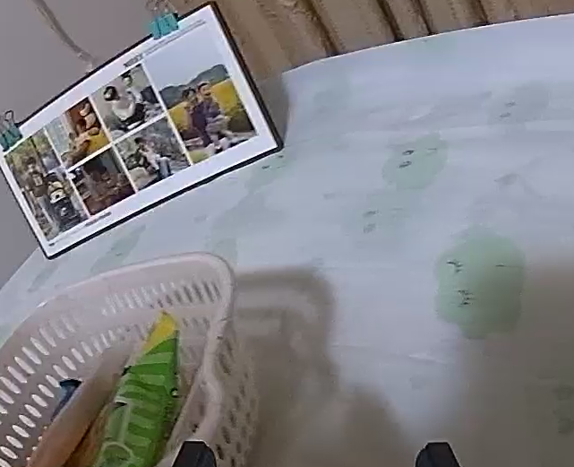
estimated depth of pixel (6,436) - 24.6 cm
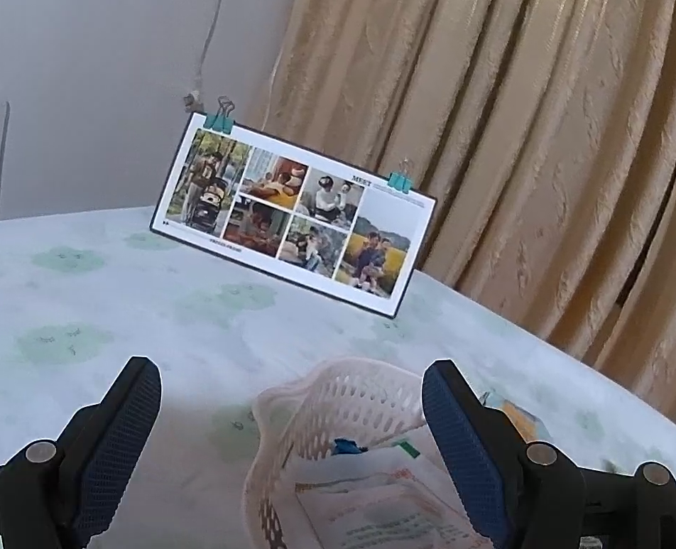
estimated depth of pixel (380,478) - 17.8 cm
